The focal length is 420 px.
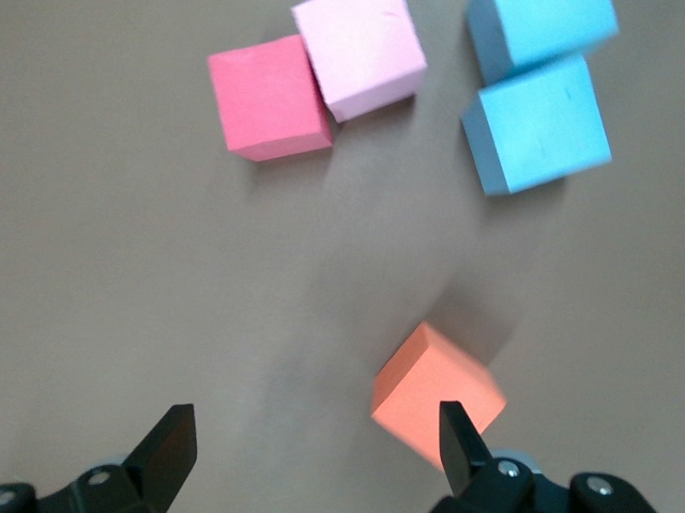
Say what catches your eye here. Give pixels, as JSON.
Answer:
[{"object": "orange cube", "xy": [438, 394]}]

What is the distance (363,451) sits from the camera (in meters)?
0.332

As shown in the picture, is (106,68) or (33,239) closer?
(106,68)

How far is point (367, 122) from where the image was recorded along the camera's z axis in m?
0.303

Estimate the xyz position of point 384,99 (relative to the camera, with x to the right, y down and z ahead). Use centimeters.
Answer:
(2.7, -10.9, 28.4)

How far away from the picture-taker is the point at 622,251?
0.297m

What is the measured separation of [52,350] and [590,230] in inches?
17.25

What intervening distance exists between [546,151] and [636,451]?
0.808 ft

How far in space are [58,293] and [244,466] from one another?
8.32 inches

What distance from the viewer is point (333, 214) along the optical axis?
12.31 inches

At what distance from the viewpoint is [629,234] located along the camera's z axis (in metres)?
0.295

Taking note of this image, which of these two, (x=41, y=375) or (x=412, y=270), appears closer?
(x=412, y=270)

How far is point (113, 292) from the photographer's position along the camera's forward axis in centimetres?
33.6

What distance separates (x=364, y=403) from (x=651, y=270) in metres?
0.234

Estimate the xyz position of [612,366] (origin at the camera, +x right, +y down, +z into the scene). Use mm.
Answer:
(200, 81, 307)

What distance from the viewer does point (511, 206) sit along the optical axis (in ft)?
0.984

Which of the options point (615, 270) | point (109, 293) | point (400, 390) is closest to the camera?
point (400, 390)

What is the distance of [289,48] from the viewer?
246 millimetres
